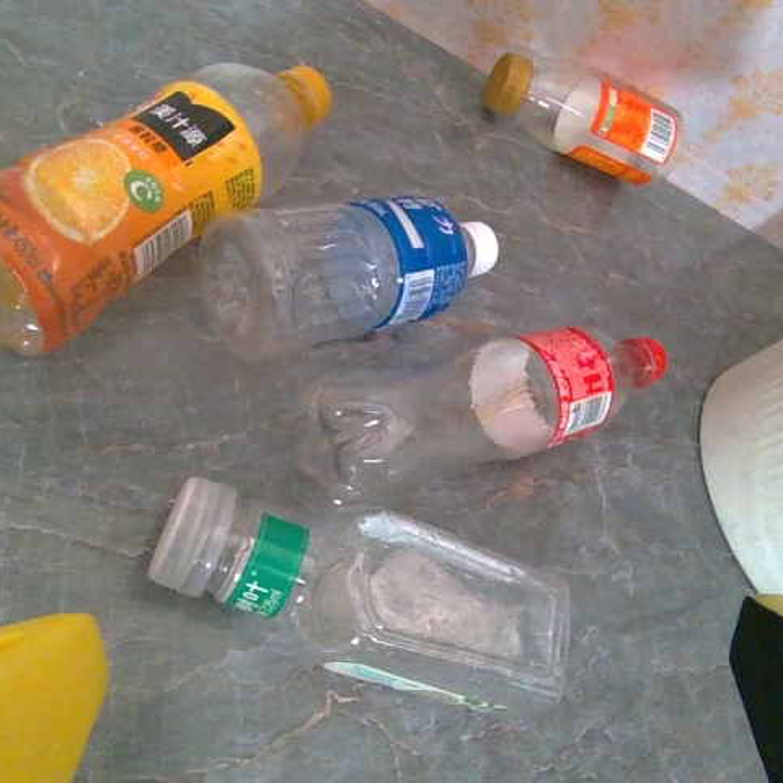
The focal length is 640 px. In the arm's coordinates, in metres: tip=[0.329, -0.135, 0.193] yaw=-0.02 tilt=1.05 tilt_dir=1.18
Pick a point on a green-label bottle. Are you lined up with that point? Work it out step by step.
Green-label bottle: pixel (367, 586)
Spot straight below the gripper: (158, 690)
Gap right in the image ≈ 0.055 m
Gap up in the image ≈ 0.033 m
Image right, in the arm's axes = (cos(yaw), sin(yaw)) = (cos(-0.02), sin(-0.02)) = (1.000, -0.020)
Image up, in the arm's axes = (-sin(yaw), cos(yaw)) = (0.020, 1.000)
Move = gap right × image right + gap up × image up = 0.055 × (1.000, -0.020) + 0.033 × (0.020, 1.000) = (0.056, 0.032) m
Target = tip + move = (0.329, -0.135) + (0.056, 0.032) = (0.385, -0.103) m
Length of the move = √(0.056² + 0.032²) = 0.064 m
Lined up (within 0.02 m)? 0.064 ≥ 0.02, so no
